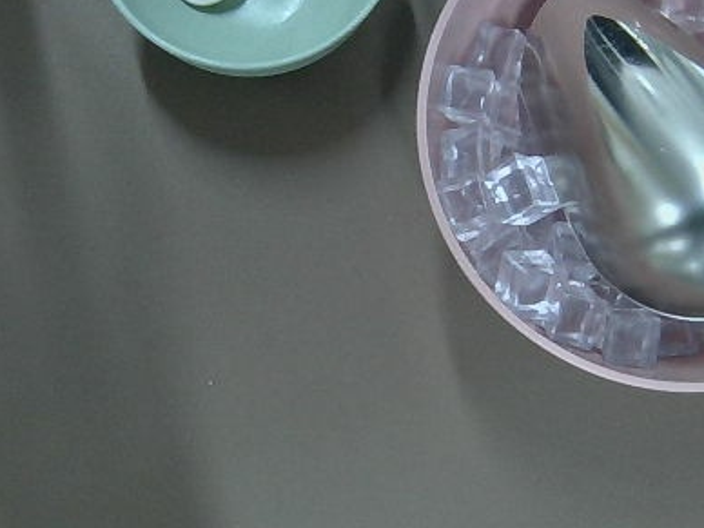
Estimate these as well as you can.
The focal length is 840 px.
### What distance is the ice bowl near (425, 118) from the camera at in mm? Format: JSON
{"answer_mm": 316}

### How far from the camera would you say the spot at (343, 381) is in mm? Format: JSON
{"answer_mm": 397}

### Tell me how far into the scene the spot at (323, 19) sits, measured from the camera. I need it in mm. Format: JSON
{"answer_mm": 402}

